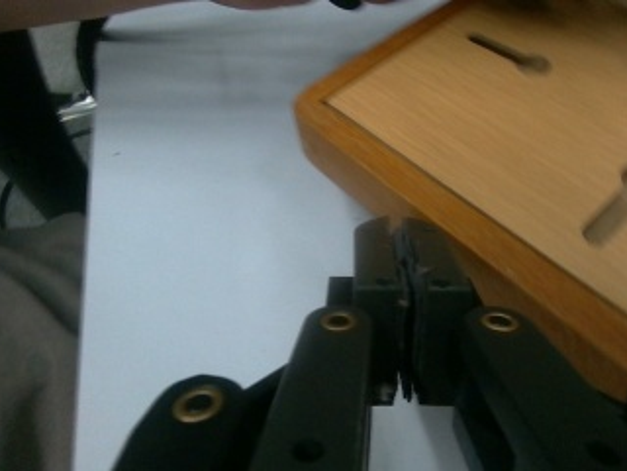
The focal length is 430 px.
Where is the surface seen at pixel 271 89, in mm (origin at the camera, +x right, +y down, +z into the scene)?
(-19, -66, 195)

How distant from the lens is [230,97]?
0.646ft

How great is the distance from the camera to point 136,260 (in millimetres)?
159

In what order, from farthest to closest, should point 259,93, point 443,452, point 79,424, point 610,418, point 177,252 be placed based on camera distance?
point 259,93 > point 177,252 > point 79,424 > point 443,452 > point 610,418

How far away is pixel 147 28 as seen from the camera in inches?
9.28

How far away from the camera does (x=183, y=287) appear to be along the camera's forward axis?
0.150 metres

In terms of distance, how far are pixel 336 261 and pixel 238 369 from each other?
0.046m

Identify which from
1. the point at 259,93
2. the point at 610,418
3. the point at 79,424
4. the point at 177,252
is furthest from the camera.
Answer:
the point at 259,93

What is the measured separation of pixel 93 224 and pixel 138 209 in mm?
17

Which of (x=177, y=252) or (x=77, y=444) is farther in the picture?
(x=177, y=252)

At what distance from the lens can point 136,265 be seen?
0.157m

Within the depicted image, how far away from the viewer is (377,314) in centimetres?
7.4

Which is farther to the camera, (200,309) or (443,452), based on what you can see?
(200,309)

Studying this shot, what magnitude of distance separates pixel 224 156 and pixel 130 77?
78 millimetres

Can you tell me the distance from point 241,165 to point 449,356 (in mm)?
125

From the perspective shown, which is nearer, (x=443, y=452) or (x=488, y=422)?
(x=488, y=422)

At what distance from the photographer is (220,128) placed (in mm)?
187

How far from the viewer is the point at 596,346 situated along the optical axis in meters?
0.082

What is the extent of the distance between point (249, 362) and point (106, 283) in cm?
6.2

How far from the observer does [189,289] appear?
0.149 m

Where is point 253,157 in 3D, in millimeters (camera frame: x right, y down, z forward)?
(-24, -31, 175)

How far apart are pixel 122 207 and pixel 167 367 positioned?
0.070 metres

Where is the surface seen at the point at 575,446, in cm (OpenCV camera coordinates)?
(2.8, 2.2, 4.3)
